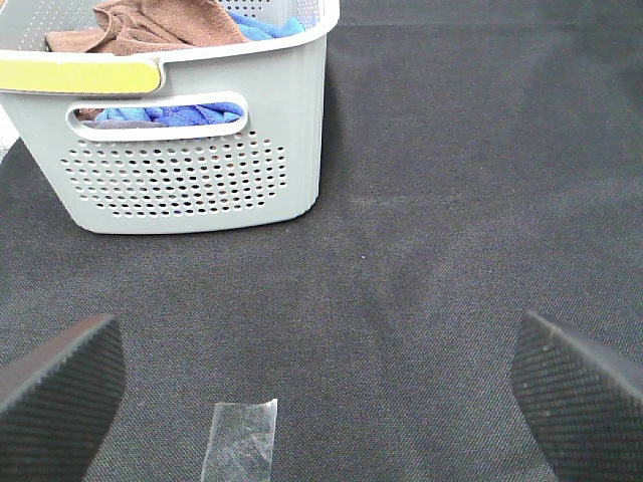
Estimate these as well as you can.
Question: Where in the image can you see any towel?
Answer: (151, 24)

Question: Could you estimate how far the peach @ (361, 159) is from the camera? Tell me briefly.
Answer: I don't see any peach in this image.

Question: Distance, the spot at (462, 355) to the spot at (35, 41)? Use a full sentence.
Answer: The straight-line distance between the spot at (462, 355) and the spot at (35, 41) is 435 mm.

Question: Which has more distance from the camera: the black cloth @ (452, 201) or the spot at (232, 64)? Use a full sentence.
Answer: In terms of distance to the camera, between the spot at (232, 64) and the black cloth @ (452, 201) the larger belongs to the black cloth @ (452, 201).

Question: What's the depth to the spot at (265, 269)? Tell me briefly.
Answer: The depth at the spot at (265, 269) is 425 mm.

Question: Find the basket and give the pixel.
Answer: (201, 171)

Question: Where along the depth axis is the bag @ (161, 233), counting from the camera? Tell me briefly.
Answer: No bag in view, so I can't say.

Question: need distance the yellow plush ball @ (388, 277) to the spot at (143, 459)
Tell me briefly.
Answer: I don't see a yellow plush ball.

